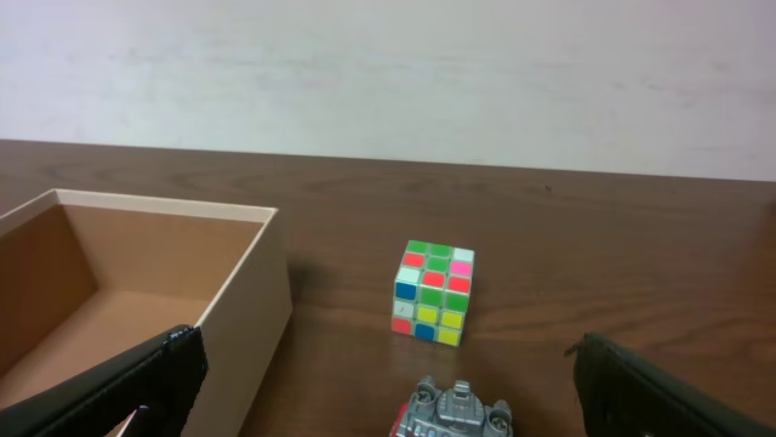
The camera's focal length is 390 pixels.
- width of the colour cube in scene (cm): 5.5
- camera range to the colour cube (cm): 28.4
